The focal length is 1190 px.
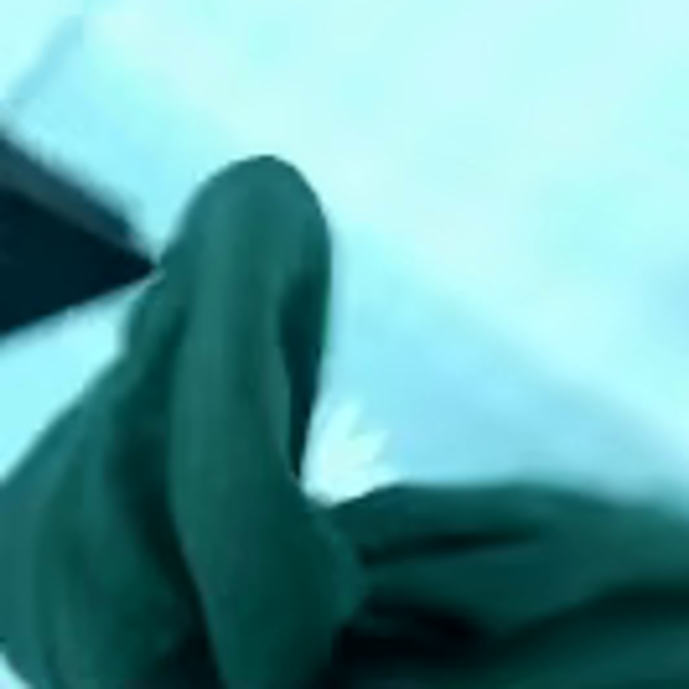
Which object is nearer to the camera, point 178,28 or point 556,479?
point 556,479

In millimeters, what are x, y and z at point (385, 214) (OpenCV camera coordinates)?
(20, -65, 605)

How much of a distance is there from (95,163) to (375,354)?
262 millimetres

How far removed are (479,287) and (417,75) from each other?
13.9 cm

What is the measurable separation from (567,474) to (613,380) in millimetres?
44

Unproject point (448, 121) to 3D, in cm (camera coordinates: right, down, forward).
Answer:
(5.2, -11.2, 61.2)

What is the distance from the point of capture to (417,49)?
2.108 feet

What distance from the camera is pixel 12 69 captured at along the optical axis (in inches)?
32.30

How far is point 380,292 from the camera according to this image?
0.587m

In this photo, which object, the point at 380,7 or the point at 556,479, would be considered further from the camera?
the point at 380,7

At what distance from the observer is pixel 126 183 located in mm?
714

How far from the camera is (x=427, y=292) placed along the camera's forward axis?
57.3cm

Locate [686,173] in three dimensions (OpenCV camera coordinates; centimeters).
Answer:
(14.8, -7.4, 53.4)

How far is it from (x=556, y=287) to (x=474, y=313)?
4.0 cm

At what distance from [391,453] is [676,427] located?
12.8 cm

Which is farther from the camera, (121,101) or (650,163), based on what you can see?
(121,101)

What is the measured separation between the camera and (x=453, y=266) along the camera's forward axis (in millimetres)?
572

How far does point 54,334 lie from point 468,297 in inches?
10.48

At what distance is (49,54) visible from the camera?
2.645 feet

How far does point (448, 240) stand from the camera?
1.904 ft

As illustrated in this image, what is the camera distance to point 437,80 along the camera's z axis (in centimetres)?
62.7
